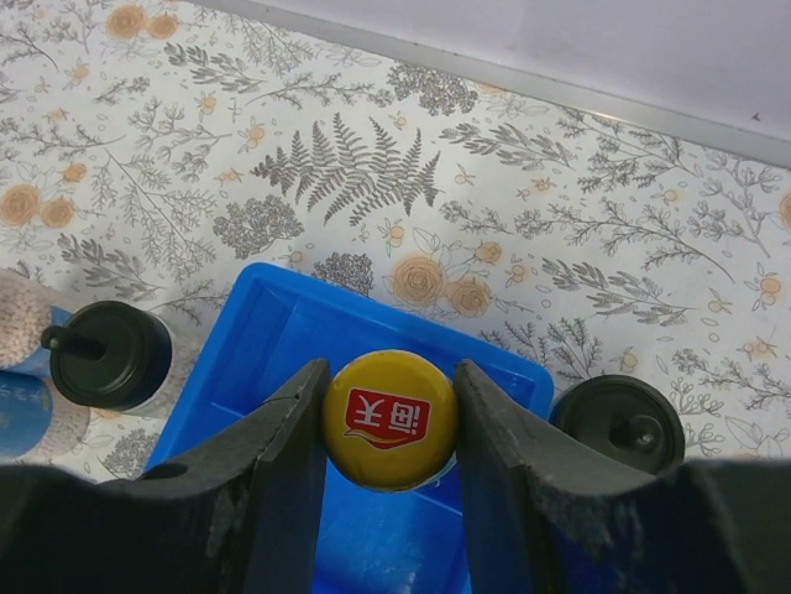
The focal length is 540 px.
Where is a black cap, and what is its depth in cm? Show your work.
Pixel: (110, 347)
Opposite edges: (55, 384), (164, 329)
Apparent size = sqrt((164 - 55)**2 + (384 - 329)**2) = 122 px
Real size ~ 6.6 cm
Depth = focal length * real size / apparent size = 540 * 6.6 / 122 = 29.2 cm
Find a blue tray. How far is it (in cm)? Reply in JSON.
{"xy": [292, 321], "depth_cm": 40.3}
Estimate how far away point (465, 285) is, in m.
0.402
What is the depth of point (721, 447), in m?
0.352
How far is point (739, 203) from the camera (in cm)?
39.6
